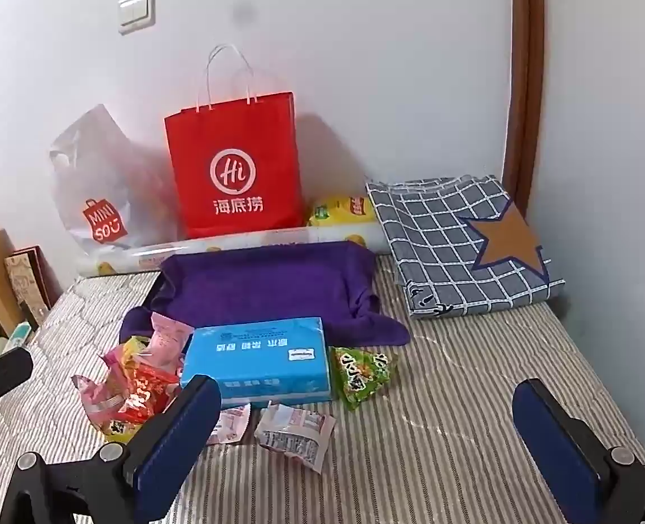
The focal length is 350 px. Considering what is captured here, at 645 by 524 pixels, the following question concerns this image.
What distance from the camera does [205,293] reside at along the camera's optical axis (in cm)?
54.3

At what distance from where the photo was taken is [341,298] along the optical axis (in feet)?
1.631

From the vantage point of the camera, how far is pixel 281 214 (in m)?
0.627

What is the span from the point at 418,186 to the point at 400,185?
0.039m

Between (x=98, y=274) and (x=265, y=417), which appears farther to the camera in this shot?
(x=98, y=274)

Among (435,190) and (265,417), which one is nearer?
(265,417)

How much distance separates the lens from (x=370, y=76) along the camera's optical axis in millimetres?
614

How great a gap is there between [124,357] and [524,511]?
45.7 cm

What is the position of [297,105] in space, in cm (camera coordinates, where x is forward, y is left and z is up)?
(64.4, 5.6, 31.1)

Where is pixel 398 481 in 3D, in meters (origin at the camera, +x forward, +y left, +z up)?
(0.269, -0.065, -0.203)

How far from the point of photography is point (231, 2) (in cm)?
52.6

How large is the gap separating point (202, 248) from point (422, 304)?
1.275 ft

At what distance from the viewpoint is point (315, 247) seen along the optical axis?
23.03 inches

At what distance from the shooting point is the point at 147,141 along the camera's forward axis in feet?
2.176

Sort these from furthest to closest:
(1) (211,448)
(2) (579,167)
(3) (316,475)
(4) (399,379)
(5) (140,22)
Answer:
(5) (140,22) > (2) (579,167) > (4) (399,379) > (1) (211,448) > (3) (316,475)

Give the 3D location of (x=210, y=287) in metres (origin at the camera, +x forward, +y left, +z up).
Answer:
(0.554, 0.187, -0.041)

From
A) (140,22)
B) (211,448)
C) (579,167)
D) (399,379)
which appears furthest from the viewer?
(140,22)

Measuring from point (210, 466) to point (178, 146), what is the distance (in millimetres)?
506

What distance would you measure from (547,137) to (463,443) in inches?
23.89

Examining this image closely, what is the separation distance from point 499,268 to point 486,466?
320mm

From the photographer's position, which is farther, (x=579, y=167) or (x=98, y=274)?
(x=98, y=274)

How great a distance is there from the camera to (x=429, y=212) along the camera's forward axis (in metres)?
0.605

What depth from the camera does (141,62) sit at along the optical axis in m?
0.573
